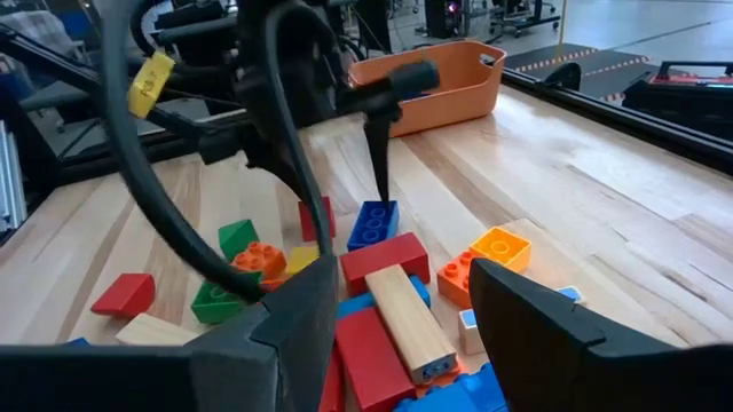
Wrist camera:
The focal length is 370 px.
When the blue block at column 378, row 221 and the green block at column 237, row 234 are slid together sideways, which edge of the blue block at column 378, row 221 makes contact, left or right?

left

Does the green block at column 237, row 234 lie within pixel columns 0 to width / 2?

yes

If the orange studded block at column 260, row 259 started tipping sideways toward the blue block at column 378, row 221, which side of the orange studded block at column 260, row 259, left or right as the camera sees it, would need a brace?

right

